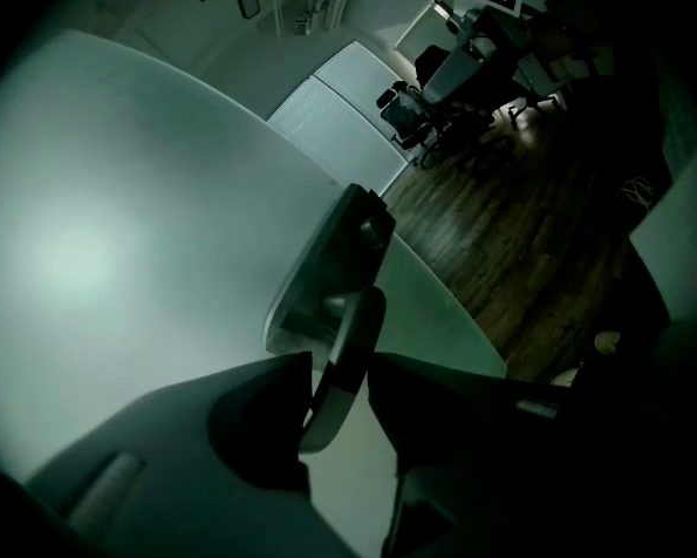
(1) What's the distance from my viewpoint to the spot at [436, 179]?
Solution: 1.81 m.
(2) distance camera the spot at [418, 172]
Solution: 2.23 m.
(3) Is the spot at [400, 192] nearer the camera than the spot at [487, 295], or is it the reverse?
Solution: The spot at [487, 295].
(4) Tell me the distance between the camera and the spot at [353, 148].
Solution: 2.40 m.
